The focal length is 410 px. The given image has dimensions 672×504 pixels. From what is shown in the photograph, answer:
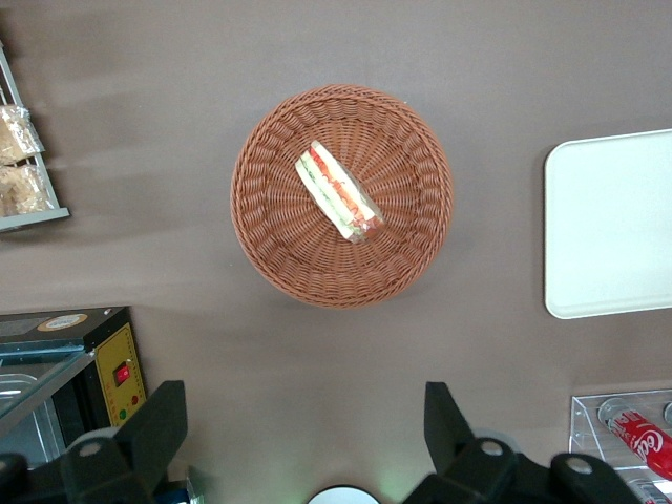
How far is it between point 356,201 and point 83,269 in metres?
0.437

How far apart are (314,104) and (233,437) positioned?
0.544 meters

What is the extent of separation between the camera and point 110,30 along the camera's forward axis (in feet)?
1.756

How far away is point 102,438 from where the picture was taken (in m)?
0.109

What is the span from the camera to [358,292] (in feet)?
1.908

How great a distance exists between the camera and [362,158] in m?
0.559

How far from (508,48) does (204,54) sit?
1.333ft

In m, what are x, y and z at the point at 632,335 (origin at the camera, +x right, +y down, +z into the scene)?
(0.461, 0.122, 0.635)

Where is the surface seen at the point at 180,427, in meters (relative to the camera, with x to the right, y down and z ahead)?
(-0.057, 0.061, 0.144)

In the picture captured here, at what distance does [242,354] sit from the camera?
64.6 centimetres

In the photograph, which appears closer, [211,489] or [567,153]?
[567,153]

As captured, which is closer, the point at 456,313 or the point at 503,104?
the point at 503,104

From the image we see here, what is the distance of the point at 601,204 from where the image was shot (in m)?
0.586

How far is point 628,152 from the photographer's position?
0.569 meters

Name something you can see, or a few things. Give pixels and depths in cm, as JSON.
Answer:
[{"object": "cream tray", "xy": [609, 226], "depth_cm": 59.4}, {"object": "sandwich", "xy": [338, 192], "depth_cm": 49.2}, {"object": "round reddish-brown wicker basket", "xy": [264, 242], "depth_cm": 57.6}]

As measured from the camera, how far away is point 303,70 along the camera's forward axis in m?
0.546

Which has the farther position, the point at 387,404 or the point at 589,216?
the point at 387,404

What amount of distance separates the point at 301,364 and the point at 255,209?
259 millimetres
